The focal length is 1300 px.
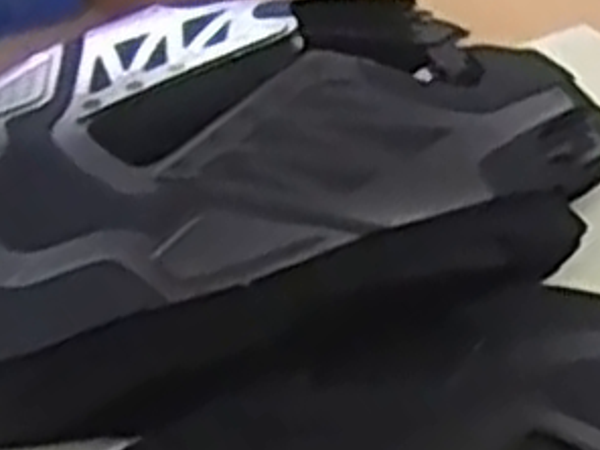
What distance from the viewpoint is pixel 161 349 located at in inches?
18.76

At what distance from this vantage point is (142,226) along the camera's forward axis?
495mm

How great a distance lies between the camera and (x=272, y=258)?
0.482 metres

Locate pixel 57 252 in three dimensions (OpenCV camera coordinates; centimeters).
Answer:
(-9.3, 1.0, 49.1)

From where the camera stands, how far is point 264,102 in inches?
21.62

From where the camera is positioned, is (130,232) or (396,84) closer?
(130,232)

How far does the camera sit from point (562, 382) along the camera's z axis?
492 millimetres

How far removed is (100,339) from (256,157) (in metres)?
0.106

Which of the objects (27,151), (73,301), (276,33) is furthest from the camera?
(276,33)

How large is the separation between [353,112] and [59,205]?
13.2 cm

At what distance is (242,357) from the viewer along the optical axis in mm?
504

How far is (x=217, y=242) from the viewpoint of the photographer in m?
0.488

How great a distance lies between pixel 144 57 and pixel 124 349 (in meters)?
0.178

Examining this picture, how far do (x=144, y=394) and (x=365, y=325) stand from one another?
0.093m

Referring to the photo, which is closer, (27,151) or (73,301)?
(73,301)

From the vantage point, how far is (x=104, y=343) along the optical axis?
1.522ft

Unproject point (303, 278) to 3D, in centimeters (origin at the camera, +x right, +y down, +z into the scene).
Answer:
(0.1, 2.0, 49.0)

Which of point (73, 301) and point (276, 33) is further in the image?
point (276, 33)

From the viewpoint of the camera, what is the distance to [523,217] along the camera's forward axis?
547 millimetres

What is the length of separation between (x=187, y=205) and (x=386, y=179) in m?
0.082

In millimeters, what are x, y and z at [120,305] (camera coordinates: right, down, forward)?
(-65, 29, 466)

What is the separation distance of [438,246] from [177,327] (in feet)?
0.361

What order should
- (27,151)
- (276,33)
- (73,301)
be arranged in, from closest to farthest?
(73,301), (27,151), (276,33)
